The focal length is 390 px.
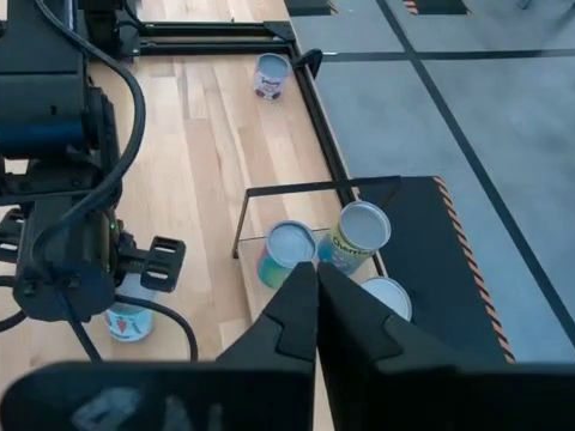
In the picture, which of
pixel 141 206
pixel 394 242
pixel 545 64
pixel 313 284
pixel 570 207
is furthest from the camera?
pixel 545 64

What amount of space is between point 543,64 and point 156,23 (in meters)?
2.79

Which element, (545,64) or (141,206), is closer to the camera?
(141,206)

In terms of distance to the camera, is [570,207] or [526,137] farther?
[526,137]

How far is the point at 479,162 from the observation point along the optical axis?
6.716ft

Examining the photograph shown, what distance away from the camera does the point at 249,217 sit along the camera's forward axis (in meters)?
0.63

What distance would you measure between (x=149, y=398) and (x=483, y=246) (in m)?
1.99

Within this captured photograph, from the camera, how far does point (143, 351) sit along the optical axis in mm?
499

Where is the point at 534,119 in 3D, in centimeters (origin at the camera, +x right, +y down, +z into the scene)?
(146.0, -57.1, 232.2)

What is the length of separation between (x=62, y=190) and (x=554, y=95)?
9.762 feet

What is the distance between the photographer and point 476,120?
7.220ft

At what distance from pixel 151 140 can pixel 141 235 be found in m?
0.18

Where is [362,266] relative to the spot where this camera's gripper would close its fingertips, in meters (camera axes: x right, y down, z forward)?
(0.105, 0.058, 0.475)

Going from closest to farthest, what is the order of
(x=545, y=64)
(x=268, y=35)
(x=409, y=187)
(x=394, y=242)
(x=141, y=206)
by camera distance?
(x=141, y=206), (x=268, y=35), (x=394, y=242), (x=409, y=187), (x=545, y=64)

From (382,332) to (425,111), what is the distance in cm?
228.4

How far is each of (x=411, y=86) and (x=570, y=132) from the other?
1.01m

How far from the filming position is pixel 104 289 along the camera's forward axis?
269 mm

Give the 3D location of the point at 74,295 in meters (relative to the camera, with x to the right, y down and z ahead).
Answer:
(-0.148, 0.055, 0.262)

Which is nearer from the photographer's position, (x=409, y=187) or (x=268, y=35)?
(x=268, y=35)

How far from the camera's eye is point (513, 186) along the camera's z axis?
2019 millimetres

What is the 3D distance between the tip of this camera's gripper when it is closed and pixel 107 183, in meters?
0.19

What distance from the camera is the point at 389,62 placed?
2.29 m

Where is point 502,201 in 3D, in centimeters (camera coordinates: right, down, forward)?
(106.6, -6.9, 195.4)

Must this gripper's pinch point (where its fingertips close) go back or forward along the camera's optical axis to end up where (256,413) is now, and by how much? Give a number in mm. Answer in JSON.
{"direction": "back", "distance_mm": 75}

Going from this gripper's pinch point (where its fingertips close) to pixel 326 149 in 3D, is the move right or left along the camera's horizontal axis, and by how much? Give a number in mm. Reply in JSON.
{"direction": "right", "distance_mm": 64}

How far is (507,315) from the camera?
5.425 feet

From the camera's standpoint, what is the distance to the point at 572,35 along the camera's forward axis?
2.88 metres
